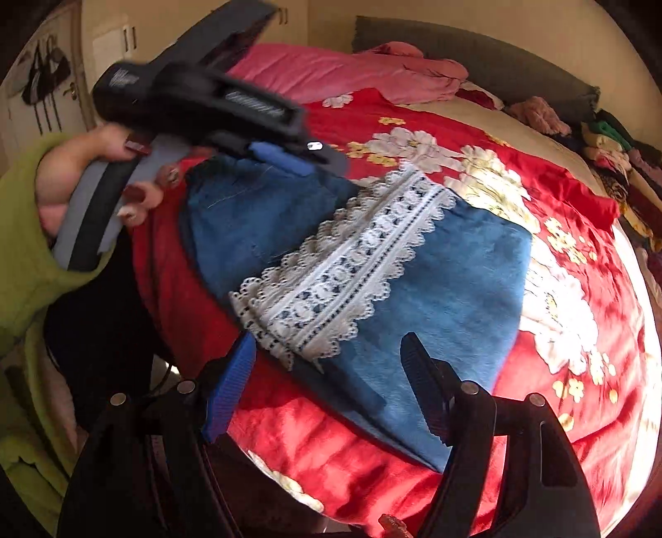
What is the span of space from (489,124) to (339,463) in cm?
112.1

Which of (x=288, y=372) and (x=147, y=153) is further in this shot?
(x=288, y=372)

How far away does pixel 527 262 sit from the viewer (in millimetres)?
177

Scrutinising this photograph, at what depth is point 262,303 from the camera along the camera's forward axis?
0.15 meters

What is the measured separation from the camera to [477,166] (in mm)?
338

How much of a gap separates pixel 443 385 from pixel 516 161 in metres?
0.51

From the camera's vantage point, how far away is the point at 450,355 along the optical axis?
5.58 inches

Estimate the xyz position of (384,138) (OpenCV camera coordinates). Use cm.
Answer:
(9.3, -22.3, 37.7)

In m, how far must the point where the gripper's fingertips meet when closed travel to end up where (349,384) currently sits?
0.03

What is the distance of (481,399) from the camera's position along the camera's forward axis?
63 millimetres

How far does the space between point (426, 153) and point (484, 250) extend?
23.8 cm

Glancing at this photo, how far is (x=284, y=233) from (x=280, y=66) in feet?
1.88

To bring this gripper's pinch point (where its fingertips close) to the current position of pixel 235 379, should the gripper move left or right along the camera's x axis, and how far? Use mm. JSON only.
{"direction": "left", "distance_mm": 37}

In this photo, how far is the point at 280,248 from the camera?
0.693 feet

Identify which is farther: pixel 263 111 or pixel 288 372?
pixel 288 372

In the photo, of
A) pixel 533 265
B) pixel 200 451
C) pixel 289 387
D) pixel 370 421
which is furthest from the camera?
pixel 533 265

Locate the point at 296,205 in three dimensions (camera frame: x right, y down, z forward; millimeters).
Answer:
(-31, -64, 238)

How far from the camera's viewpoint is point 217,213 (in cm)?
21.6

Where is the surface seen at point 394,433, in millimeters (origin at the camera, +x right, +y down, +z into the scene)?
(37, 90, 117)

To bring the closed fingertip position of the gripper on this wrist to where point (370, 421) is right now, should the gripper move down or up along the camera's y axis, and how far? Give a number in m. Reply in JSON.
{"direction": "down", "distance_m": 0.047}

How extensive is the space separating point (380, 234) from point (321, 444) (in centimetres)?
15.9

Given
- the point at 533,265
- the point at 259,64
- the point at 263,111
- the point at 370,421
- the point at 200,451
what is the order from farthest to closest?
the point at 259,64 > the point at 533,265 > the point at 370,421 > the point at 263,111 > the point at 200,451

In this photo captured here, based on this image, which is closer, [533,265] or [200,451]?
[200,451]

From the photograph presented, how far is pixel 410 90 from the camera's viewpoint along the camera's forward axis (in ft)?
2.41

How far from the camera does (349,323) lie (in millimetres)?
159

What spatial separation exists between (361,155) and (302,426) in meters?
0.34

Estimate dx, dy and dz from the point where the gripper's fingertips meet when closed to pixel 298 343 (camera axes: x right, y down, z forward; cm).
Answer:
(-1.9, 0.6, 1.7)
